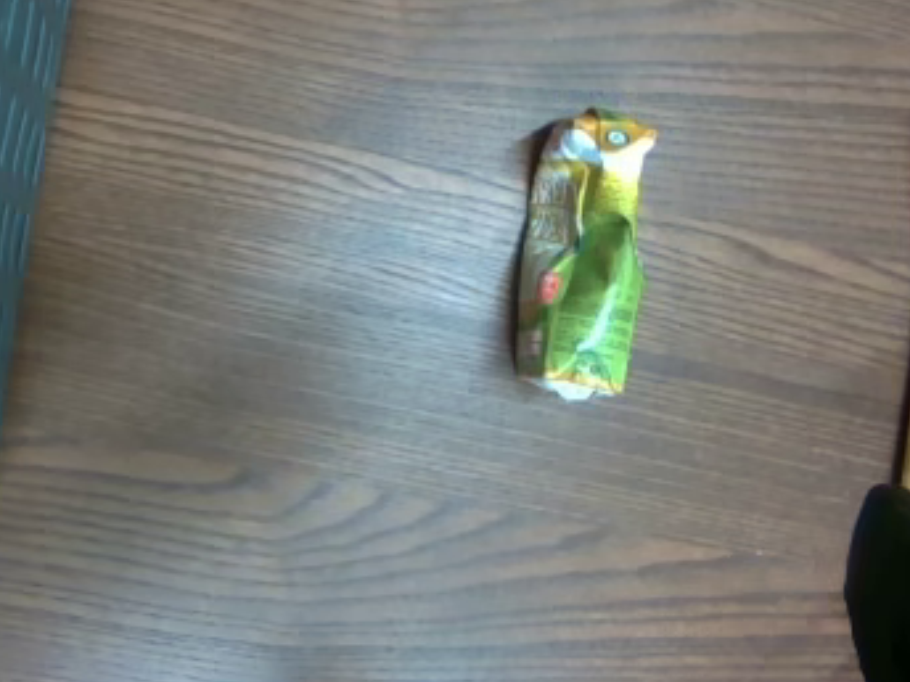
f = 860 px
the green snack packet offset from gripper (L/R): right by 88 millimetres
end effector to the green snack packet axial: 275 millimetres
